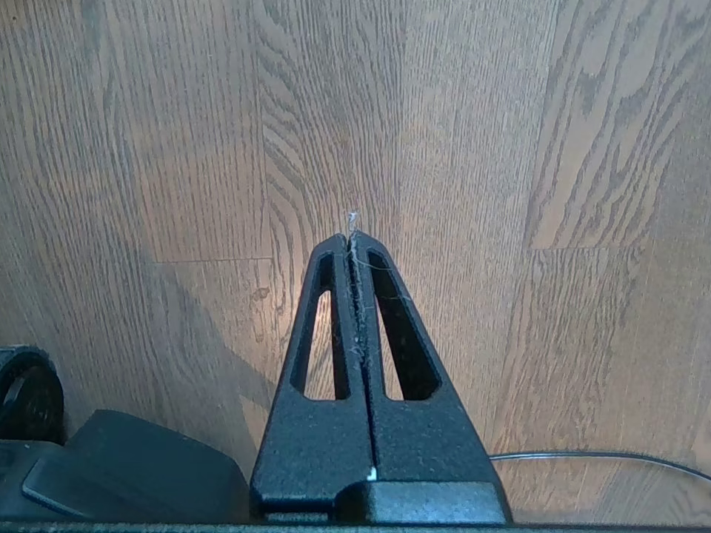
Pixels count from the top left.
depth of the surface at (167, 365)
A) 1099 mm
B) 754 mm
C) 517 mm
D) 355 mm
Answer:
C
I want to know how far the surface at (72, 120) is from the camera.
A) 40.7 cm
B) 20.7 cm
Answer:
A
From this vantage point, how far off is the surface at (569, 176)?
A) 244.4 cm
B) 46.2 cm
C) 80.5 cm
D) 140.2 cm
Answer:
B
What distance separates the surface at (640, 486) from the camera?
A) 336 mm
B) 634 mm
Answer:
B
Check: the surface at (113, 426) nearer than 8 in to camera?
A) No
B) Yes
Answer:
A
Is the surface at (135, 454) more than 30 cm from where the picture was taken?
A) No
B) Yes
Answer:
B
